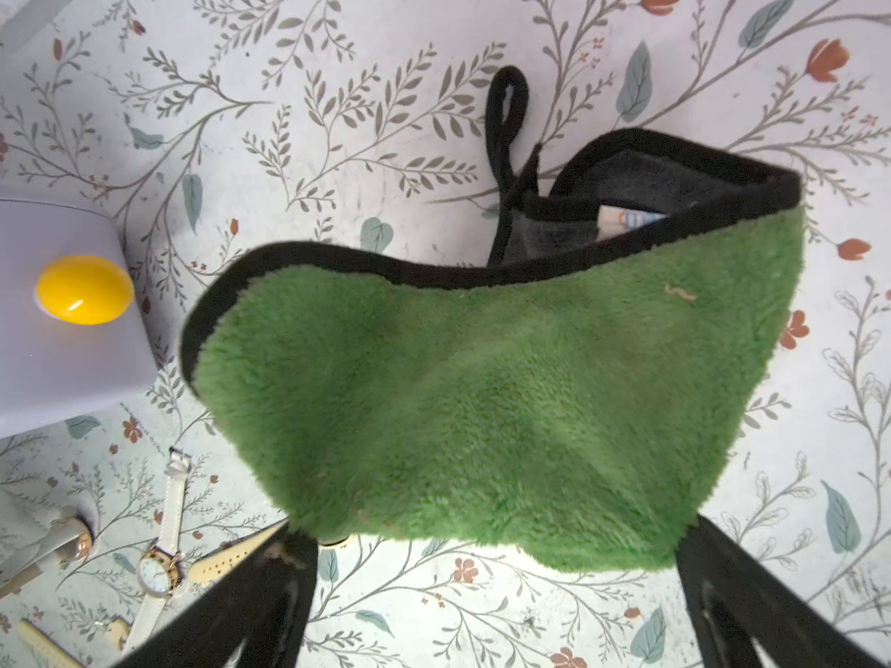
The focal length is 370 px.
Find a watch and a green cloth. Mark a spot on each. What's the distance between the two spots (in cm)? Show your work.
Watch: pixel (156, 566), depth ≈ 26.7 cm
Green cloth: pixel (554, 469), depth ≈ 8.9 cm
Difference in the image plane ≈ 28.8 cm
Depth difference = 26.7 − 8.9 = 17.8 cm
Distance = √(difference in the image plane² + depth difference²) = √(28.8² + 17.8²) = 33.9 cm
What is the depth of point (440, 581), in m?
0.225
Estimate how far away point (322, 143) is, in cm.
20.3
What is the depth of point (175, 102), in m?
0.217
